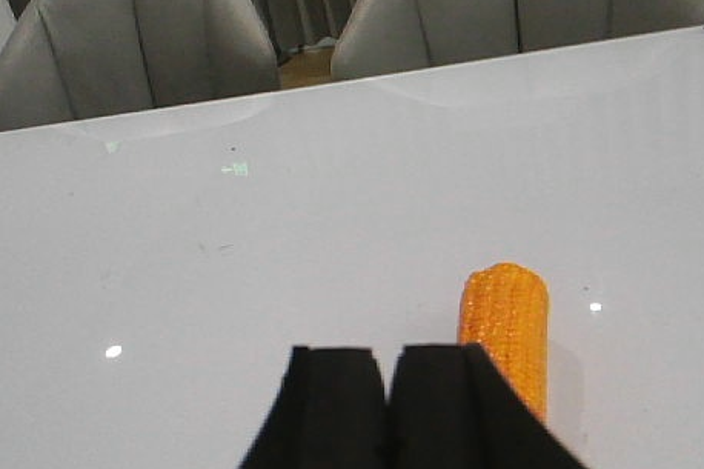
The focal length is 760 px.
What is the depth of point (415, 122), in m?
0.741
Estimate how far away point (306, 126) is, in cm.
79.2
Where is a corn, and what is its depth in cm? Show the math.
Position in the image: (508, 331)
Endpoints: (458, 340), (547, 342)
Apparent size = √((547 - 458)² + (342 - 340)²) = 89 px
Actual size ≈ 4.5 cm
Depth = focal length × actual size / apparent size = 760 × 4.5 / 89 = 38.4 cm
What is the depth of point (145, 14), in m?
1.236
